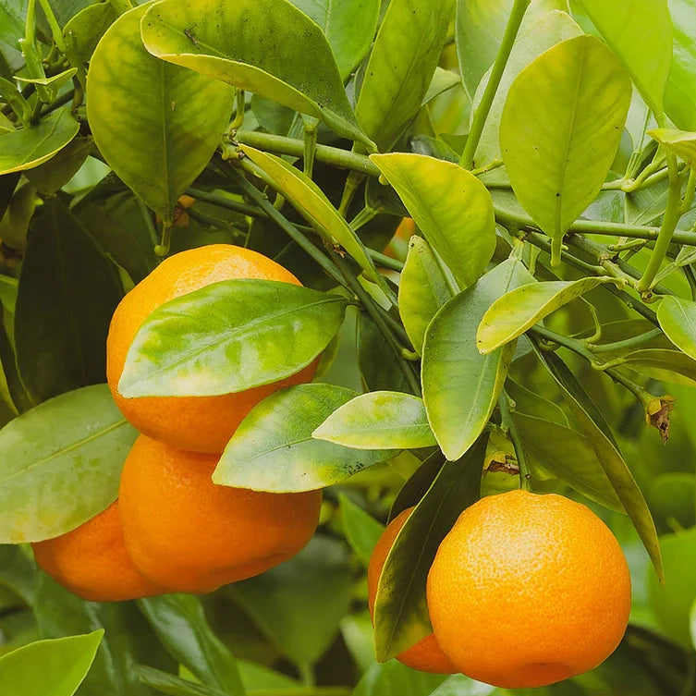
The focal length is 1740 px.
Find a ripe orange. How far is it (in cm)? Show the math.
Location: (189, 410)
Opposite edges: (177, 446), (204, 247)
Span in the image = √((204 - 177)² + (446 - 247)²) = 201 px
True span ≈ 5.6 cm
Distance = focal length × true span / span in the image = 1740 × 5.6 / 201 = 48.5 cm
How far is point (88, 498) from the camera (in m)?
0.54
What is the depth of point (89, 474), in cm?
53.8
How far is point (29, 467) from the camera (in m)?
0.53
